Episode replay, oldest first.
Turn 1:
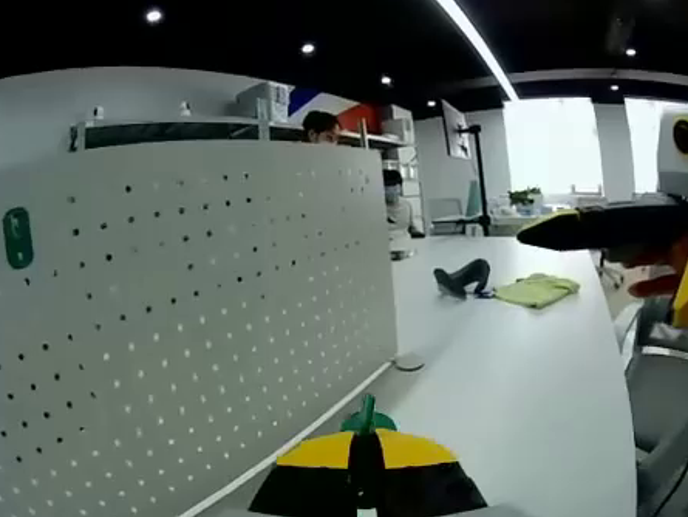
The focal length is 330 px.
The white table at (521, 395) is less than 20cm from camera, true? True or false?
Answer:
false
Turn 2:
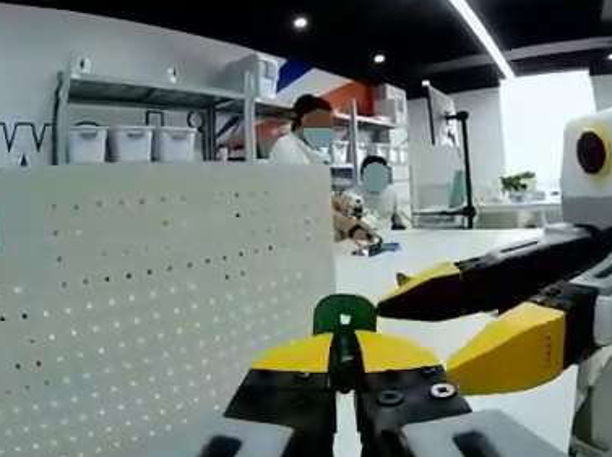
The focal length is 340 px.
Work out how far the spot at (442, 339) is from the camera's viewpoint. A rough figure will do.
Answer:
66cm
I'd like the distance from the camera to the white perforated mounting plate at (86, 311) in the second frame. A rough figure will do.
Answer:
30cm
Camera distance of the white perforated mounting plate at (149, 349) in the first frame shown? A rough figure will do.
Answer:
24cm
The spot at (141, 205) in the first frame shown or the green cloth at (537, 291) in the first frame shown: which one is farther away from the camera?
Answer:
the green cloth at (537, 291) in the first frame shown
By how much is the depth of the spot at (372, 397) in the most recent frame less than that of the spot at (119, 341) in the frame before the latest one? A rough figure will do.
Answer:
15cm
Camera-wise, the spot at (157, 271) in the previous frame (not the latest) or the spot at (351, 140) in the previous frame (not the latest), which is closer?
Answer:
the spot at (157, 271) in the previous frame (not the latest)
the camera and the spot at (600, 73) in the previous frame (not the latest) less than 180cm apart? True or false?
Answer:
false
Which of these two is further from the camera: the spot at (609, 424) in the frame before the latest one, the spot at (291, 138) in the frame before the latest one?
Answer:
the spot at (291, 138) in the frame before the latest one
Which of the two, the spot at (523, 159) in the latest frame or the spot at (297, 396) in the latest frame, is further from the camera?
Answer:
the spot at (523, 159) in the latest frame
